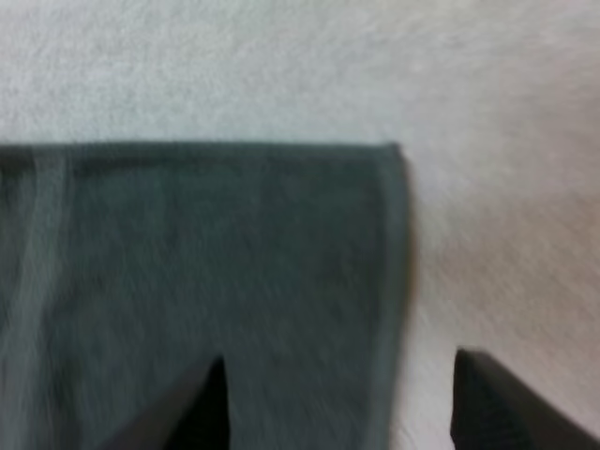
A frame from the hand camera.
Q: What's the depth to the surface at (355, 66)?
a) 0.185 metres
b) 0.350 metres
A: b
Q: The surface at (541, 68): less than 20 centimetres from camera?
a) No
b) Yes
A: a
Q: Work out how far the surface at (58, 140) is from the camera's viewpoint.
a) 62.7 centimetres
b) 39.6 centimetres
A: b
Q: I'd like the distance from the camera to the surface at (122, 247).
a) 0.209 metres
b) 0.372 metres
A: b
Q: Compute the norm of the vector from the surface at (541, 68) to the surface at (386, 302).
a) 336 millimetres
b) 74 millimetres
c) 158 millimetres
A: c
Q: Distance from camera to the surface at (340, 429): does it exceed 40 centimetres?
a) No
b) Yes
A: a
